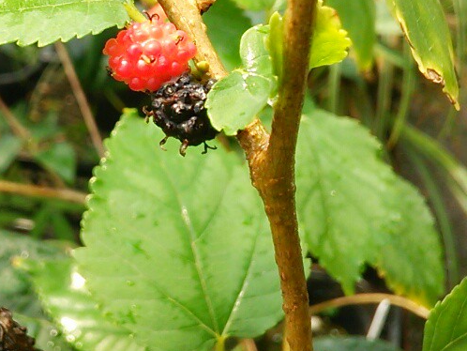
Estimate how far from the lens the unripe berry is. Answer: roughly 13.7cm
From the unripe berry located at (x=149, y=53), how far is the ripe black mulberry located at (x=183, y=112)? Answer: roughly 1.2cm
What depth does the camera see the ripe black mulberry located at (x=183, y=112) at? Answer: roughly 13.1cm
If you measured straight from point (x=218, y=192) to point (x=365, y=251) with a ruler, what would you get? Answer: roughly 4.4cm
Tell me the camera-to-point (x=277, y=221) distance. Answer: roughly 12.8cm
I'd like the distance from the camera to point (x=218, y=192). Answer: roughly 18.9cm
